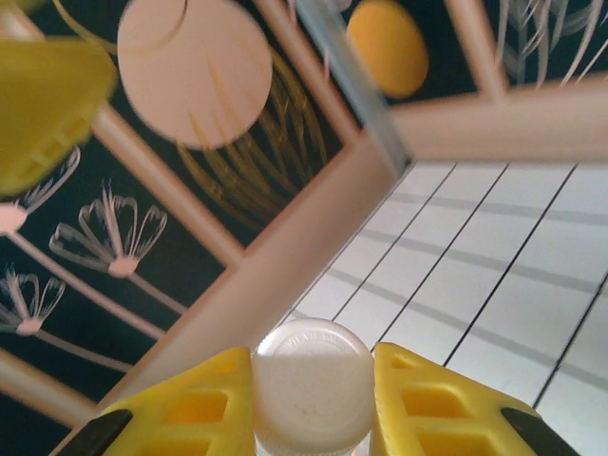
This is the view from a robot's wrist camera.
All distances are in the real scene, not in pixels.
How distant is pixel (x=568, y=15) from pixel (x=435, y=234)? 0.326 m
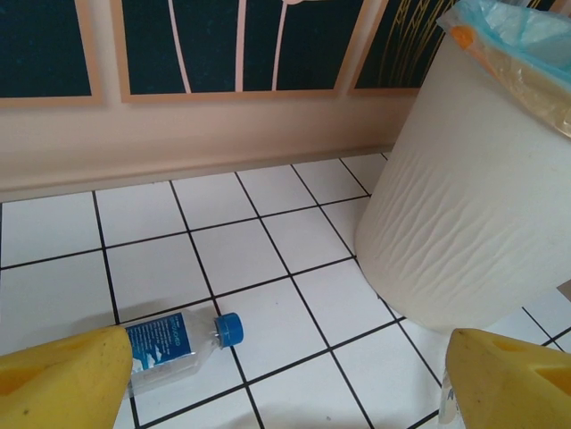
How distant is pixel (x=386, y=42) from pixel (x=288, y=363)? 0.487 m
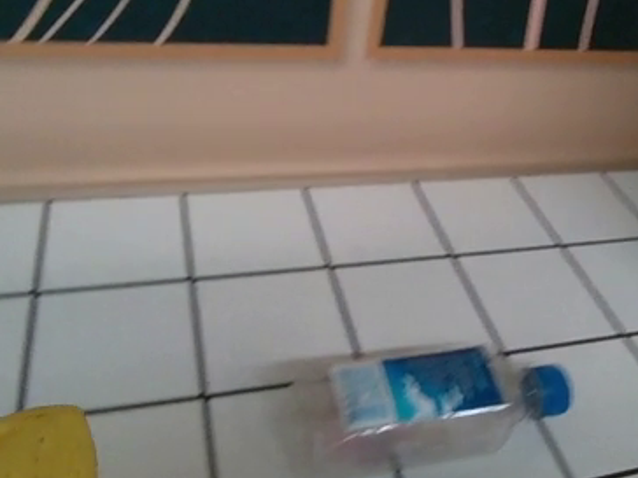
How distant is pixel (x=132, y=391) from pixel (x=76, y=354)? 0.046 m
